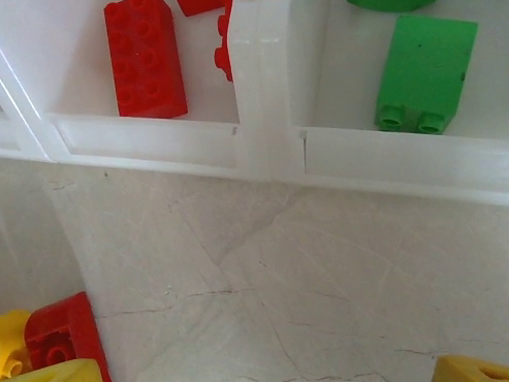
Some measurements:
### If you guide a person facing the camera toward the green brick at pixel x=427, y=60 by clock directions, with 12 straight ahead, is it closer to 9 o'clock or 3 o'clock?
9 o'clock

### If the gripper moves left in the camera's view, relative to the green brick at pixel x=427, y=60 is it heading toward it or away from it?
away from it

